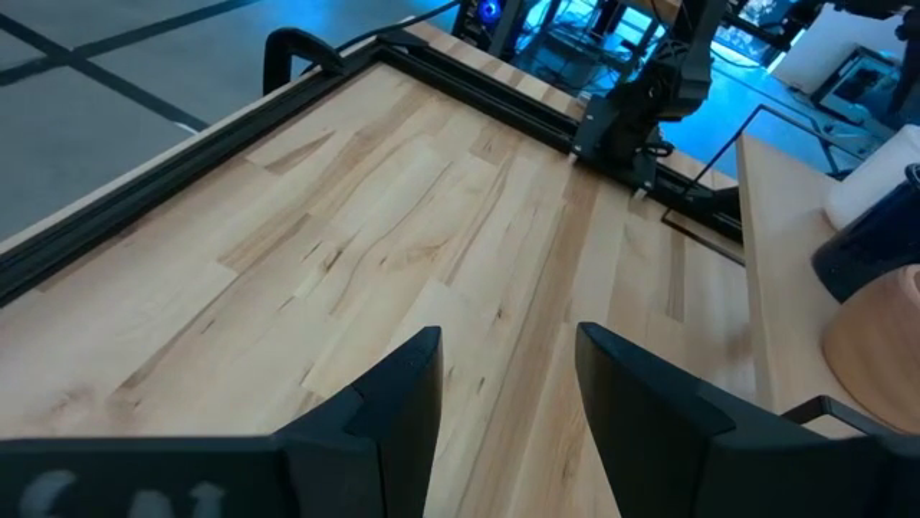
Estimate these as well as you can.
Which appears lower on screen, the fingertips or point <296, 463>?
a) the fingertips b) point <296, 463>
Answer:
b
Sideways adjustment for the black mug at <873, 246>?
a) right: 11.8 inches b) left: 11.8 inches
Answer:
a
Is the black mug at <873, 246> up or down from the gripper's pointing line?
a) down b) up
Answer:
a
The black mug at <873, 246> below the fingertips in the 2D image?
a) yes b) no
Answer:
b
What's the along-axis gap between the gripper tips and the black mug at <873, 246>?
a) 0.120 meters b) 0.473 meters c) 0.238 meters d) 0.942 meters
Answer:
c
